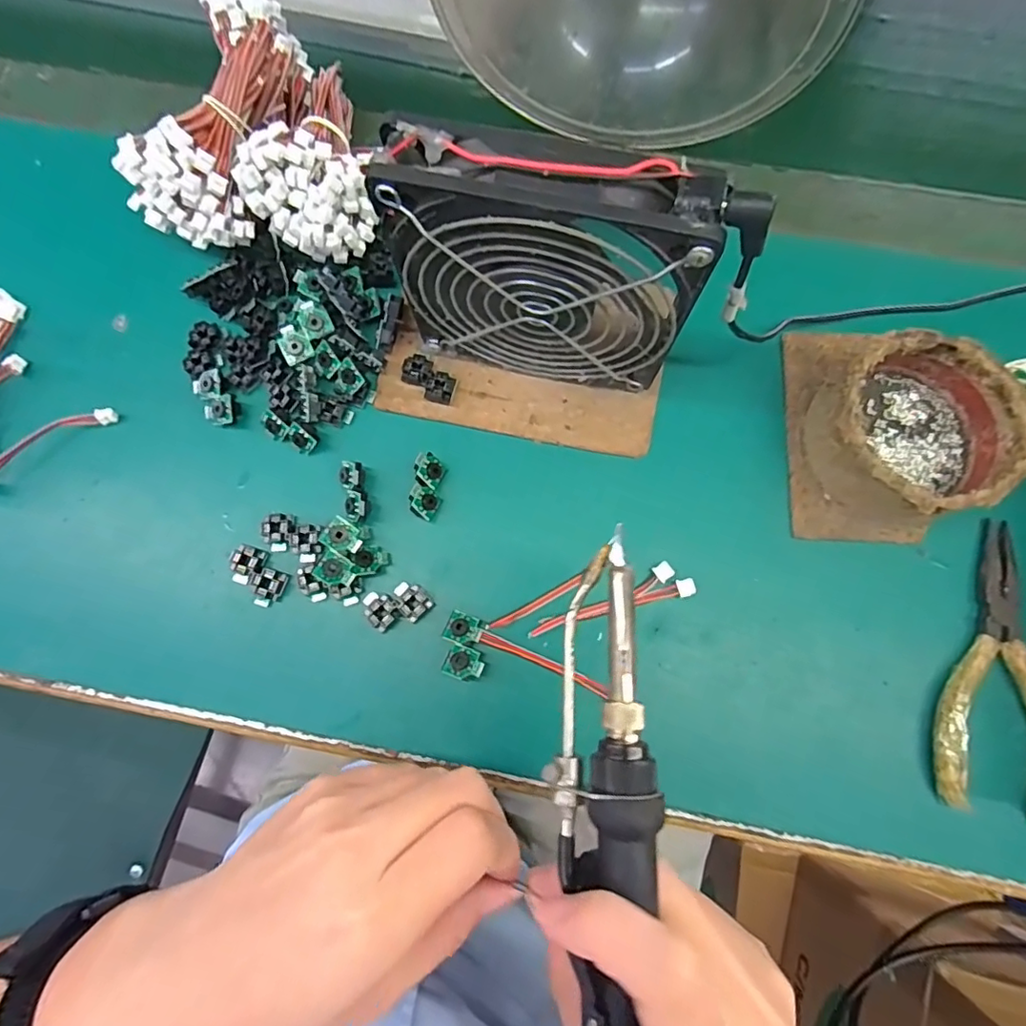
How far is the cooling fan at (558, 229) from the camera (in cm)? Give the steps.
Opposite edges: (366, 175), (762, 252)
Physical size ≈ 16.9 cm
Apparent size = √((762 − 366)² + (252 − 175)²) = 403 px
Focal length ≈ 560 px
Depth = focal length × physical size ÷ apparent size = 560 × 16.9 ÷ 403 = 23.5 cm
